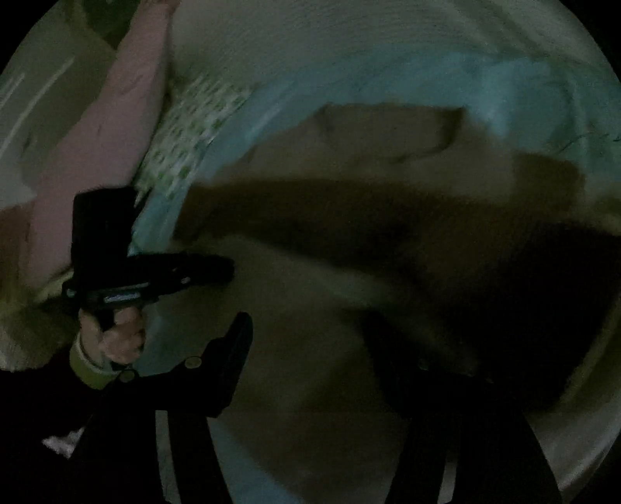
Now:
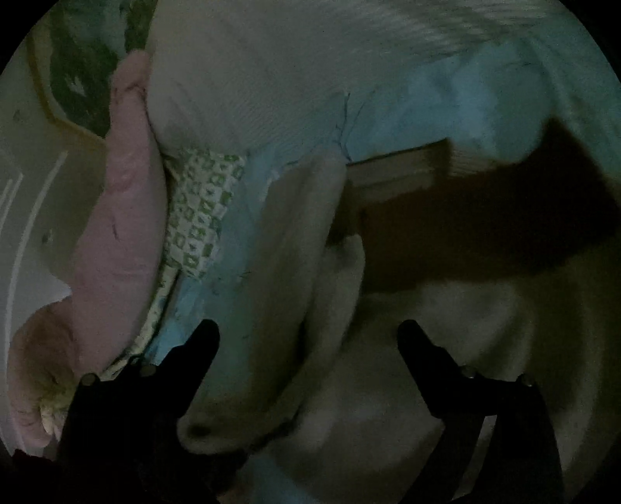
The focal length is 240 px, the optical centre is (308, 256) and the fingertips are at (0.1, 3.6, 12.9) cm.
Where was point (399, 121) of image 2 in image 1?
[421, 85]
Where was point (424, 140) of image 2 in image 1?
[442, 103]
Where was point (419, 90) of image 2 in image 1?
[449, 68]
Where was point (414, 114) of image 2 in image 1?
[439, 83]
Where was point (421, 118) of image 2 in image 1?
[445, 87]
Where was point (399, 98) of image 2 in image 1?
[427, 68]
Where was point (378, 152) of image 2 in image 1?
[393, 104]
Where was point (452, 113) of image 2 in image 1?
[475, 93]
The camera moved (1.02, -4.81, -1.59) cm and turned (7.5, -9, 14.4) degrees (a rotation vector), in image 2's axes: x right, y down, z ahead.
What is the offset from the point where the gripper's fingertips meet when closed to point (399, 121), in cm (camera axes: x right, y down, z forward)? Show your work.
Match in image 1: (421, 85)
Lens distortion: too large to triangulate
Depth ~ 22.1 cm
Right of the camera ~ 10.0 cm
Down from the camera ~ -14.9 cm
Offset = (right, down, depth) - fingertips = (10.0, -14.9, 22.1) - (0.1, 3.6, 12.9) = (9.9, -18.5, 9.2) cm
Between the fingers? no
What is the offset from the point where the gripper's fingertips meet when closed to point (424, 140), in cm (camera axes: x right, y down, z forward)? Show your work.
Match in image 1: (442, 103)
Lens distortion: too large to triangulate
Depth ~ 19.0 cm
Right of the camera ~ 11.1 cm
Down from the camera ~ -11.1 cm
Offset = (right, down, depth) - fingertips = (11.1, -11.1, 19.0) - (0.1, 3.6, 12.9) = (11.0, -14.7, 6.1) cm
Between the fingers? no
